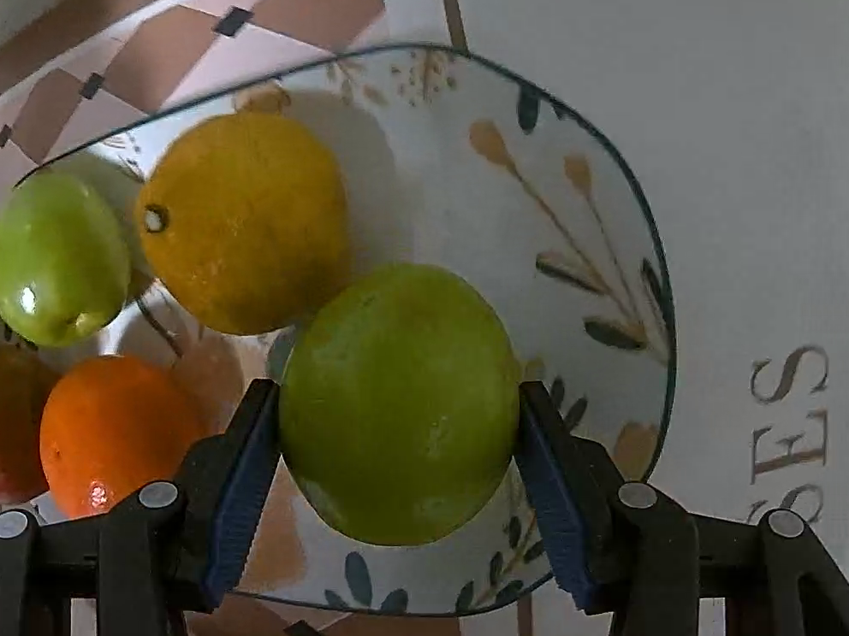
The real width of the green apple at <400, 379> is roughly 4.8 cm.
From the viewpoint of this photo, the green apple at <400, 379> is 9.3 cm away.
